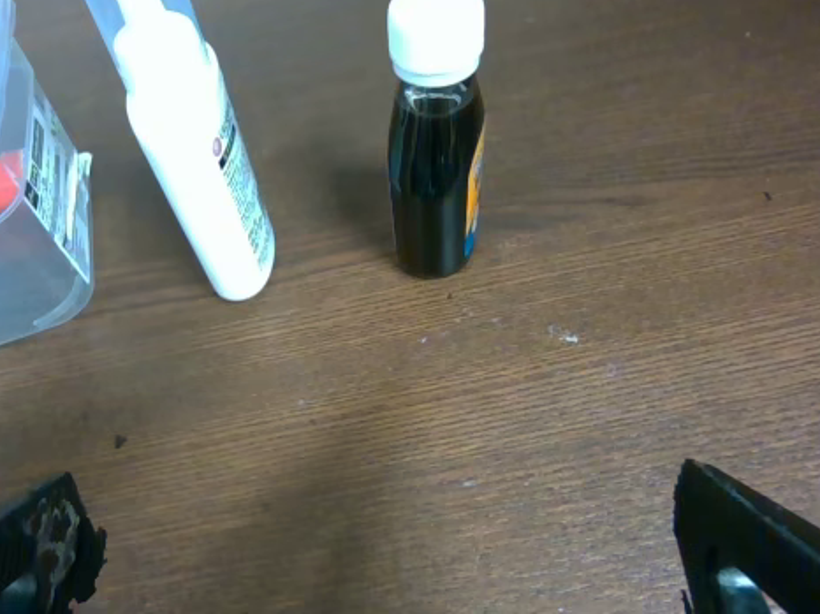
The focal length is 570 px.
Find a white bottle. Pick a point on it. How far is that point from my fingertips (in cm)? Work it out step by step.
Where the fingertips would meet: pixel (354, 504), depth ≈ 9.5 cm
White bottle: pixel (178, 106), depth ≈ 18.3 cm
Forward = object depth - fingertip depth = 18.3 - 9.5 = 8.8 cm
Right of the fingertips ≈ -5.7 cm
Down from the fingertips ≈ -9.5 cm
Distance = √(forward² + right² + down²) = √(8.8² + (-5.7)² + (-9.5)²) = 14.1 cm
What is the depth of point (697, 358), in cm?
21.5
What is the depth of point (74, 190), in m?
0.28
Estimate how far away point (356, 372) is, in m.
0.23
